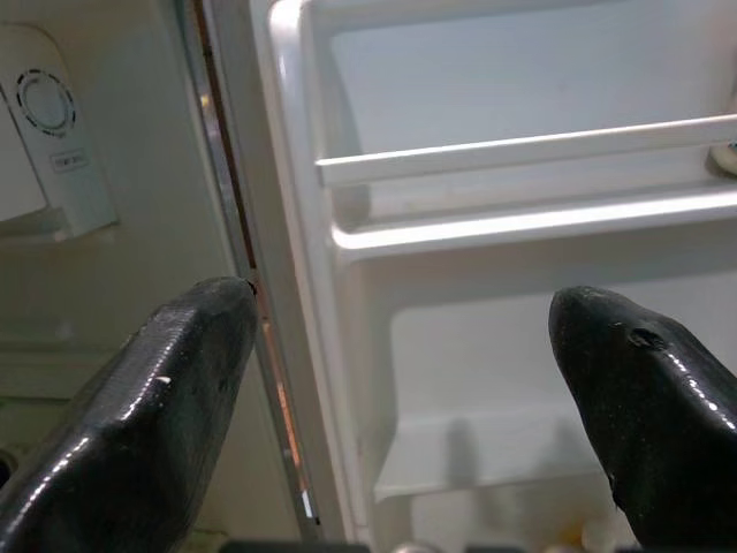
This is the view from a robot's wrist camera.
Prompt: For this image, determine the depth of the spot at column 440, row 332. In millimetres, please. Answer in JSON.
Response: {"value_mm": 374}

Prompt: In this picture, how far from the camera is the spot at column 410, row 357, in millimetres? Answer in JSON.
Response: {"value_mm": 380}

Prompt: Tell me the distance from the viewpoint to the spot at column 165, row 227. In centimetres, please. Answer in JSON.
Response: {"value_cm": 34.1}

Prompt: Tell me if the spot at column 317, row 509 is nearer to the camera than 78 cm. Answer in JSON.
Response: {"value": true}

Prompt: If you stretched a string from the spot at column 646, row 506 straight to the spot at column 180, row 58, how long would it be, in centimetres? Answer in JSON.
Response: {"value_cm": 32.3}

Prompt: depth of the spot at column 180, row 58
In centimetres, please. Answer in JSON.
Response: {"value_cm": 29.0}

